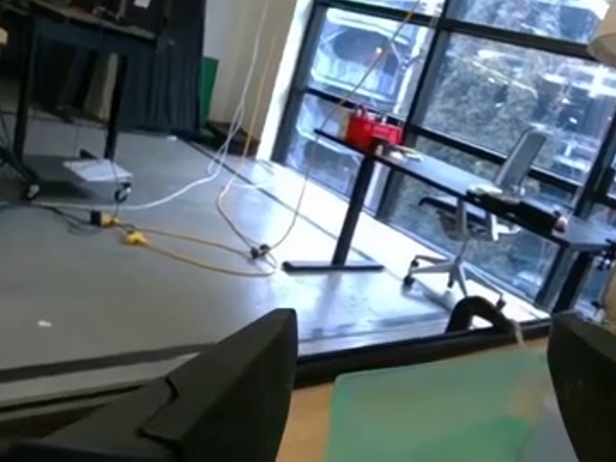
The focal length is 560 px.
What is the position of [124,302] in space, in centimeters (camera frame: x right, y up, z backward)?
(-72.5, -28.5, -230.1)

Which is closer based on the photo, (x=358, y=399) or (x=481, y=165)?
(x=358, y=399)

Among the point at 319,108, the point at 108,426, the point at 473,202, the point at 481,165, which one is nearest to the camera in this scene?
the point at 108,426

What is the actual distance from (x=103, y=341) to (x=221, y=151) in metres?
3.207

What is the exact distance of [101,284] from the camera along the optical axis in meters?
2.390

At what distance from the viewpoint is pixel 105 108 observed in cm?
425.2

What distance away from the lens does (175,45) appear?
16.231 ft

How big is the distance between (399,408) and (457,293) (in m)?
3.147

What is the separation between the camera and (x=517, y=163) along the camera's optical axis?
10.322 ft

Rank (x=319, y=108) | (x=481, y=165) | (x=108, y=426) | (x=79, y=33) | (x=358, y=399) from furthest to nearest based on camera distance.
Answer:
(x=319, y=108) → (x=481, y=165) → (x=79, y=33) → (x=358, y=399) → (x=108, y=426)

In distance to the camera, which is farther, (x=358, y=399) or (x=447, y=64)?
(x=447, y=64)

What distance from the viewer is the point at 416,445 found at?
428 millimetres

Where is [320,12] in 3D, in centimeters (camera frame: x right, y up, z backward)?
(13.2, 198.4, -506.7)

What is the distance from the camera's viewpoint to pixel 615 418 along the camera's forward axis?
76 mm

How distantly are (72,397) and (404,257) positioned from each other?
139.05 inches

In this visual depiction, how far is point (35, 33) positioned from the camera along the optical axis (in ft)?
9.766

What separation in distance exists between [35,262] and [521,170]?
254.6cm

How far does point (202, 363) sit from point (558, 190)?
3774mm

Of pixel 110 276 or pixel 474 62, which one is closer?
pixel 110 276

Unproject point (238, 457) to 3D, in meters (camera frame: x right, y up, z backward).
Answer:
(-0.009, -0.031, -0.076)

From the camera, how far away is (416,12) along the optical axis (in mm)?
4326

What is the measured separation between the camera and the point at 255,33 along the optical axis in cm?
522.7

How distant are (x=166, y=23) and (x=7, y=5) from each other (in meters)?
0.810
